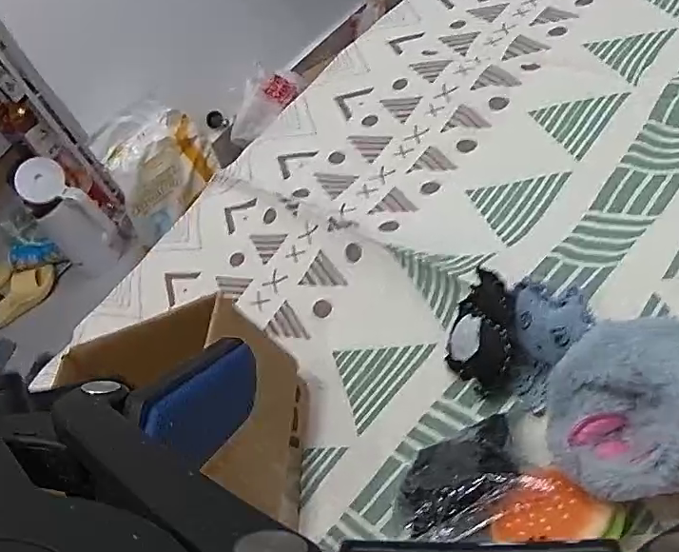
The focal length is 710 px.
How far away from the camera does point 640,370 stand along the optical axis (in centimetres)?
25.9

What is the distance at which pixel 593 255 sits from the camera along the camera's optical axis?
39.8 cm

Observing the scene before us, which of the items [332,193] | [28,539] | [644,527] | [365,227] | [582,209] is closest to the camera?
[28,539]

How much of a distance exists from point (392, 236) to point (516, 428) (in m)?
0.190

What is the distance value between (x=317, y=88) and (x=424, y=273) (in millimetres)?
337

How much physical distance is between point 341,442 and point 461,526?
0.417 feet

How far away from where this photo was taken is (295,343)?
502 millimetres

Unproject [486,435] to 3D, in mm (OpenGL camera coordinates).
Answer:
(68, -78, -334)

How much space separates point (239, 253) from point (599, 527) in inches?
15.79

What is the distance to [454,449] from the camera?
0.325 m

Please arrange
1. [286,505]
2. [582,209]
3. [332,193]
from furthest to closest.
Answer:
1. [332,193]
2. [582,209]
3. [286,505]

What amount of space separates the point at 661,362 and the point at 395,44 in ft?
1.684

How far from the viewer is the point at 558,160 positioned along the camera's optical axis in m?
0.469

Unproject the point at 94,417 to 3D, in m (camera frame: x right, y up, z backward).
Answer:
(-0.032, -0.019, -0.088)

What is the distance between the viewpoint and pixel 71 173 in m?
1.737

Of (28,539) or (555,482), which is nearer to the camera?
(28,539)

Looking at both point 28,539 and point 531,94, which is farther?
point 531,94

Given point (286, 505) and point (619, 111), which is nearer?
point (286, 505)

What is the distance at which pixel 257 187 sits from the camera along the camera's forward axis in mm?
646

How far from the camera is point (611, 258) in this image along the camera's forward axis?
382 millimetres

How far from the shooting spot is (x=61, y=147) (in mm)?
1719

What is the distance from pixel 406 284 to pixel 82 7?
1.218 meters

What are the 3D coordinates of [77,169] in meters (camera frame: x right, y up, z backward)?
(-0.682, 0.248, -1.732)
